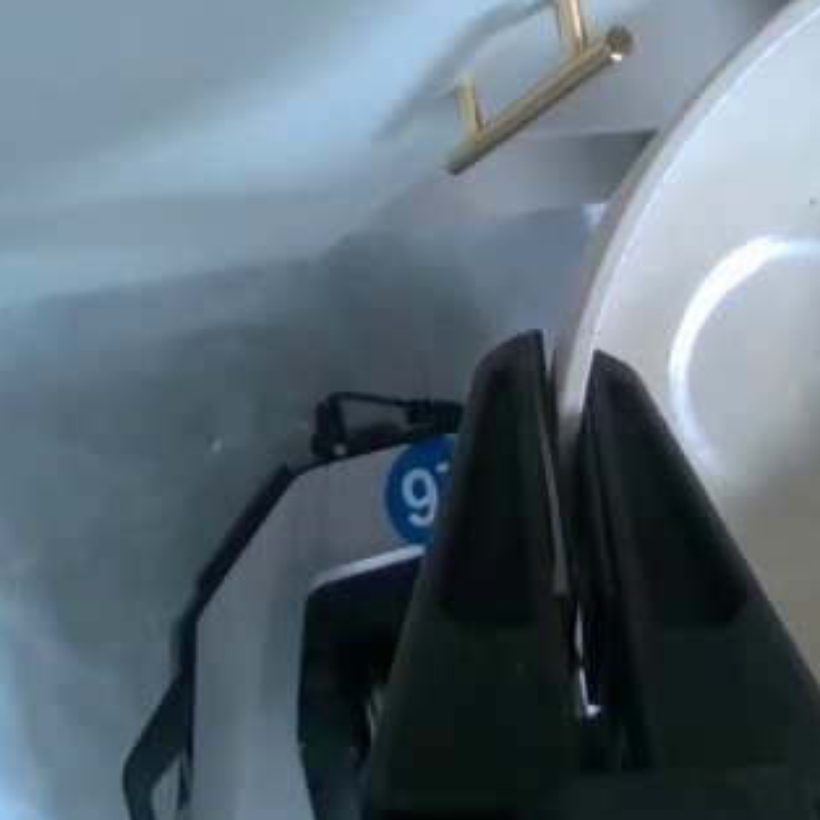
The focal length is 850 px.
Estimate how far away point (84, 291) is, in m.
0.81
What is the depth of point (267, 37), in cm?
26.7
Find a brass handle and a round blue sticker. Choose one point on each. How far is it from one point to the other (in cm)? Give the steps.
Brass handle: pixel (591, 53), depth: about 27.9 cm
Round blue sticker: pixel (419, 476), depth: about 67.1 cm
Difference in the image plane: about 19.2 cm
Depth difference = 67.1 - 27.9 = 39.2 cm
Straight-line distance = sqrt(difference in the image plane^2 + depth difference^2) = sqrt(19.2^2 + 39.2^2) = 43.6 cm
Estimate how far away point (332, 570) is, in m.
0.68
